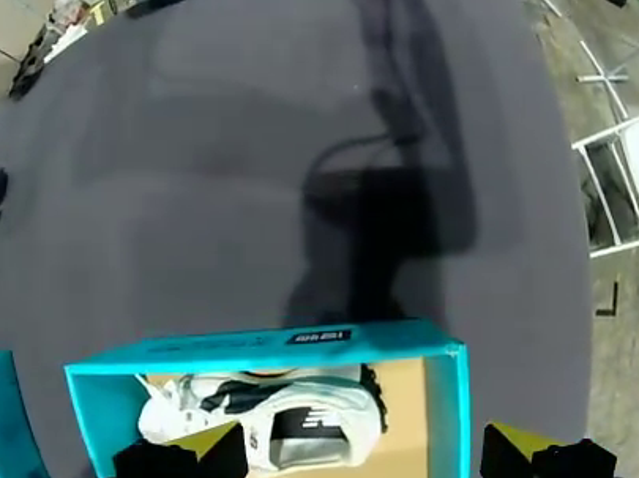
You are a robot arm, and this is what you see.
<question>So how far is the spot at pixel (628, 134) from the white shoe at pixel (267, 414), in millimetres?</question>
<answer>1159 mm</answer>
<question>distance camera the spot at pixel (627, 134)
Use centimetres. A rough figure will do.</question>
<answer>65 cm</answer>
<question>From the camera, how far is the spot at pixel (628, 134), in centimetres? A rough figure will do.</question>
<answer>65 cm</answer>
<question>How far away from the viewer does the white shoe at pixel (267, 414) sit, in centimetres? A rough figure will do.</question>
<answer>26 cm</answer>
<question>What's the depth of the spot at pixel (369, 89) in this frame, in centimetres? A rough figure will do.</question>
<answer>39 cm</answer>
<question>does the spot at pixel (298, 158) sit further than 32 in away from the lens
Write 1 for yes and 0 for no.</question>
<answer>0</answer>
